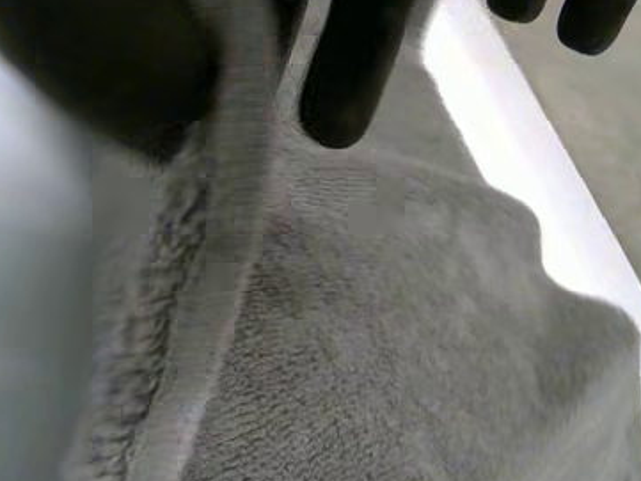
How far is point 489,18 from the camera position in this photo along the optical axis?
0.79 metres

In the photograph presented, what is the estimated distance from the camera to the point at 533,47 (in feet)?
2.50

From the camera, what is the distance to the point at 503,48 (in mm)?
761

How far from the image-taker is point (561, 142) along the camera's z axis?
724 mm

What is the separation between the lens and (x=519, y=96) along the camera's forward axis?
0.72 metres

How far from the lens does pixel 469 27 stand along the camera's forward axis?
734 mm

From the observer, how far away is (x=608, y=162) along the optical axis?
0.69 meters

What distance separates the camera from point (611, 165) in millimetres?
691
